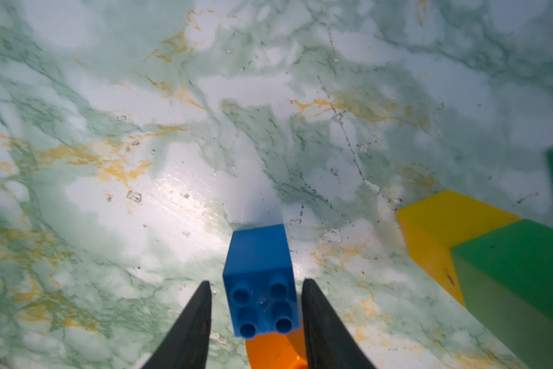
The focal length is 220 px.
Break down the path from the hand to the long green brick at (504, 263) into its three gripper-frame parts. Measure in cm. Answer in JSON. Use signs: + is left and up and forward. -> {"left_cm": -9.3, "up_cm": 2.2, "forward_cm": -0.4}
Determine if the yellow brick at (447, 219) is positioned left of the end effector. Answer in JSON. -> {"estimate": false}
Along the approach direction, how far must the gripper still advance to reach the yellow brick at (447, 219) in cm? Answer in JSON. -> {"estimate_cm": 2.6}
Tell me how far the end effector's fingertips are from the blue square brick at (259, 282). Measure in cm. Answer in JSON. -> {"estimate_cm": 0.5}
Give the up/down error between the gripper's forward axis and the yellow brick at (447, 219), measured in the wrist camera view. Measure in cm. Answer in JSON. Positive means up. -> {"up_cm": 1.7}
